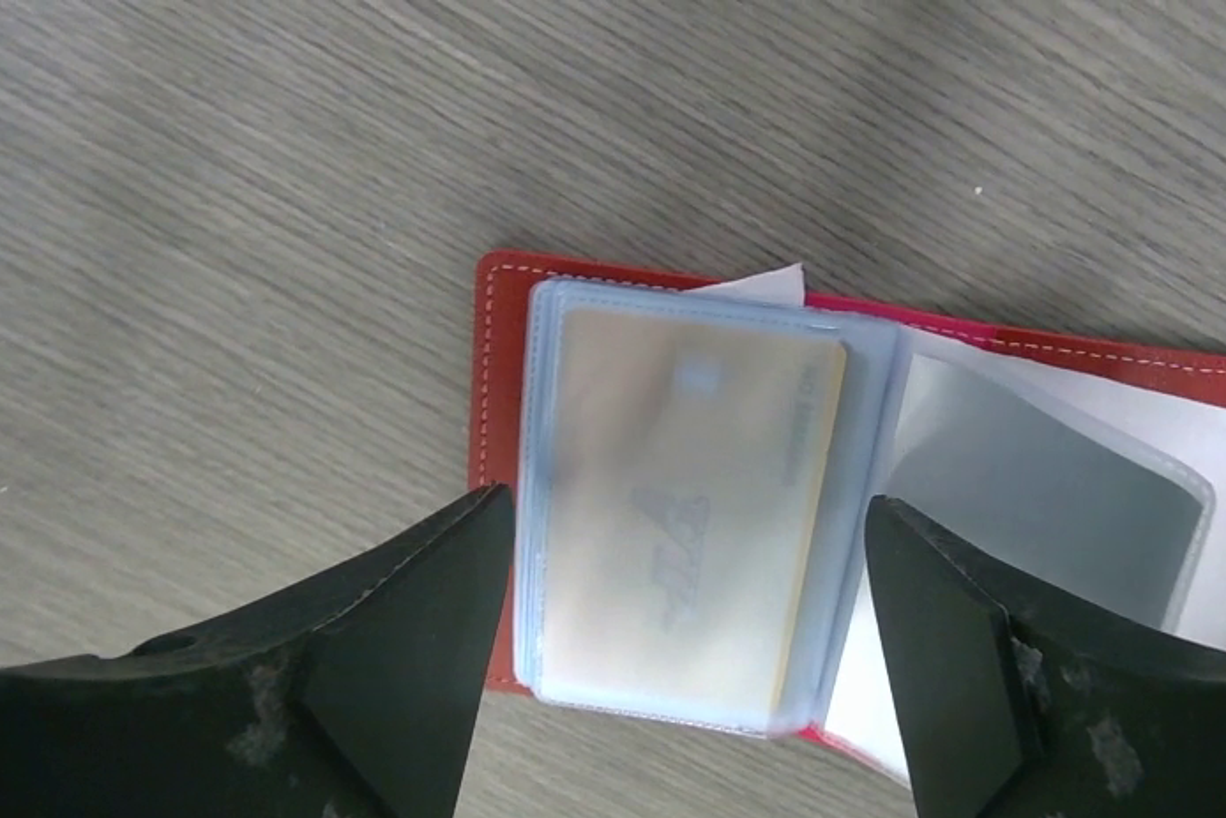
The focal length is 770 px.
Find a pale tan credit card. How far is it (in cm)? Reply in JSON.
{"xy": [695, 410], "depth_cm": 15.0}
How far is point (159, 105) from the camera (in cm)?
15.1
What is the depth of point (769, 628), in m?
0.163
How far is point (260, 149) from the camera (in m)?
0.152
